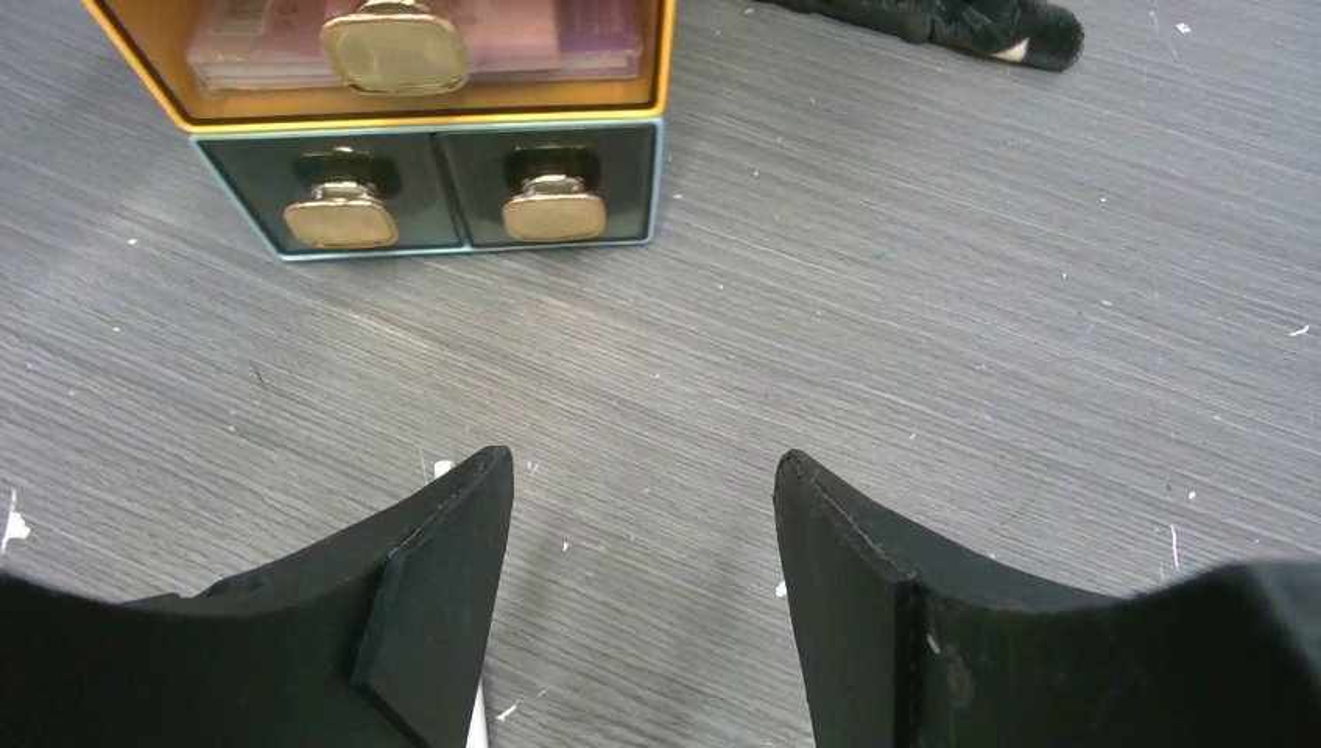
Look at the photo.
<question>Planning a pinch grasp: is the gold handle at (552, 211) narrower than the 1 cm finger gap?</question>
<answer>No.</answer>
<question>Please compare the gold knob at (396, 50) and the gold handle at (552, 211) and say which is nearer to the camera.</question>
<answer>gold knob</answer>
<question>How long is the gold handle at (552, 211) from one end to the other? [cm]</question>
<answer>3.9</answer>
